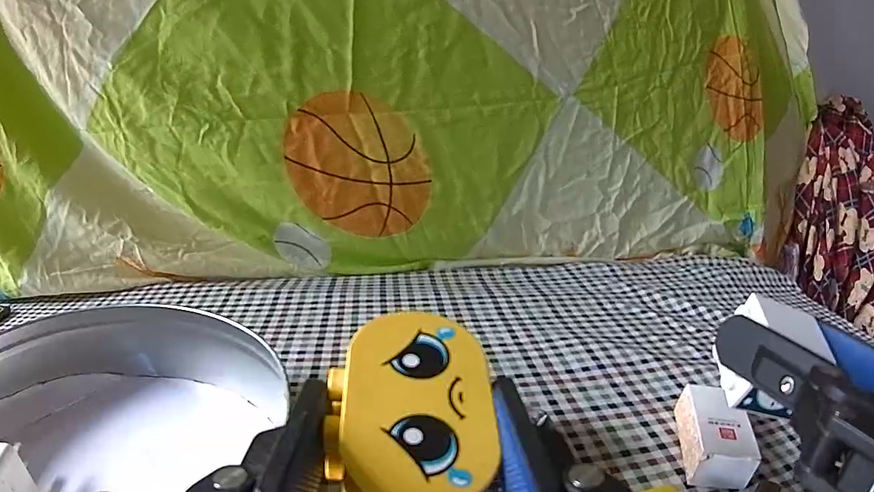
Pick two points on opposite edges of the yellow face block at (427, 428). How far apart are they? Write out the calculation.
Physical size ≈ 3.8 cm
Edge pixels: (337, 442), (495, 418)
Size in pixels = √((495 − 337)² + (442 − 418)²) = 160 px
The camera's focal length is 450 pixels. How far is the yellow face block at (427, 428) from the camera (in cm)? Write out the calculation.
Depth = focal length × physical size ÷ size in pixels = 450 × 3.8 ÷ 160 = 10.7 cm
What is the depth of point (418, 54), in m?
0.423
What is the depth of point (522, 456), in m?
0.084
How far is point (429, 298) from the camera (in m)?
0.456
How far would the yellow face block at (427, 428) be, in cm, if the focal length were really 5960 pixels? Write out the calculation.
Depth = focal length × physical size ÷ size in pixels = 5960 × 3.8 ÷ 160 = 141.6 cm
